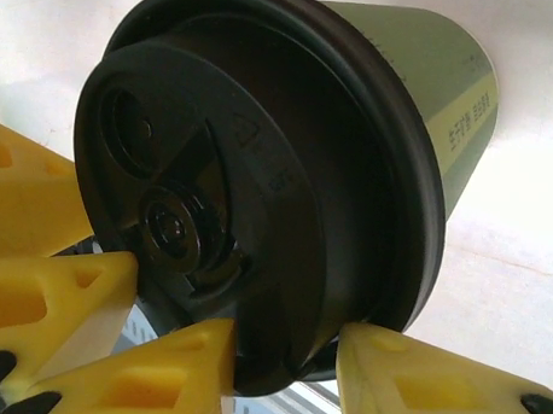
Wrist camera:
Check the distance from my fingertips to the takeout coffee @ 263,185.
About 4 centimeters straight-line.
